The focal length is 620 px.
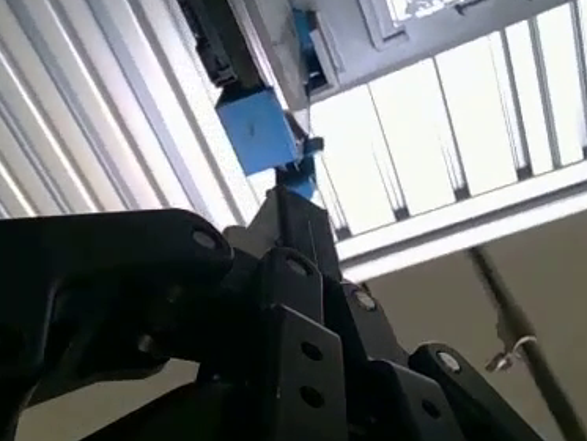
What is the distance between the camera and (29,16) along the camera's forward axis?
1.101 feet

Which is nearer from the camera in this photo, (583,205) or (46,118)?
(46,118)

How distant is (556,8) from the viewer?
1.121 feet

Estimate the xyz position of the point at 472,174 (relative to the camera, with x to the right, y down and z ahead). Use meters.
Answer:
(0.110, -0.028, 0.388)

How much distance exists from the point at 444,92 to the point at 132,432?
0.32 metres

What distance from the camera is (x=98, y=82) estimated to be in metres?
0.35

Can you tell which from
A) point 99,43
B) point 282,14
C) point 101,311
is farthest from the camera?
point 99,43

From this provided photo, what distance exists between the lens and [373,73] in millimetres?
349

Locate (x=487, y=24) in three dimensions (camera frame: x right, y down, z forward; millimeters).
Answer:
(102, -104, 337)

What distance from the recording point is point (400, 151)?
38.0 cm

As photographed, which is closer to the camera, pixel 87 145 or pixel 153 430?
pixel 153 430

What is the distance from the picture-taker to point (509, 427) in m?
0.10

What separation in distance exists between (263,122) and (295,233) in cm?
7.4

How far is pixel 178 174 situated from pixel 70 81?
0.08m

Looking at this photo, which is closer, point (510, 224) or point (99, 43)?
point (99, 43)

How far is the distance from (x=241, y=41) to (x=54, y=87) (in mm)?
202

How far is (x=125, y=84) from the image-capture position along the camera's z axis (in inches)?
13.98

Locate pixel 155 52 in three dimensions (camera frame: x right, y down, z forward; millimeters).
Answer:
(-77, -93, 348)

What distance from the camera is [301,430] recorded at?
0.243 feet

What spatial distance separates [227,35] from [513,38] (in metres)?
0.21

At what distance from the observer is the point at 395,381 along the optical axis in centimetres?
9.3

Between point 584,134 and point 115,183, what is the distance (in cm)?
28.8

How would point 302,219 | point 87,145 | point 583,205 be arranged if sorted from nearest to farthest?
point 302,219 → point 87,145 → point 583,205
